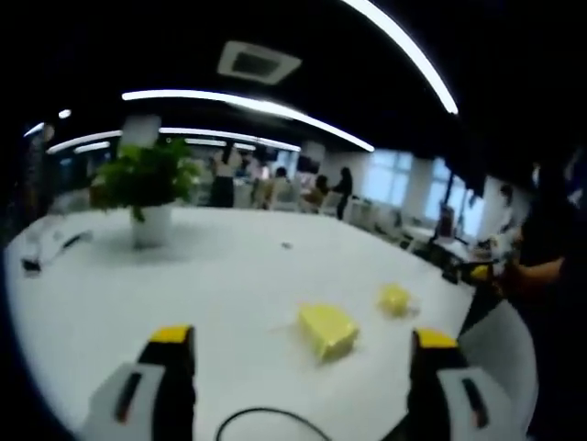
3D dist the round block @ (393, 298) to the squarish block @ (327, 331) (m): 0.215
the squarish block @ (327, 331) depth value (m): 0.270
est. distance the spot at pixel (382, 160) to the potted plant @ (147, 197) (m): 5.491
the spot at pixel (415, 322) camera depth (m): 0.371
depth reading for the spot at pixel (214, 229) (m): 0.705
the round block @ (393, 298) range from camera (m): 0.398
shallower of the potted plant @ (147, 197) and the spot at pixel (246, 199): potted plant @ (147, 197)
deeper object, the spot at pixel (270, 194) vs the spot at pixel (382, 160): spot at pixel (382, 160)
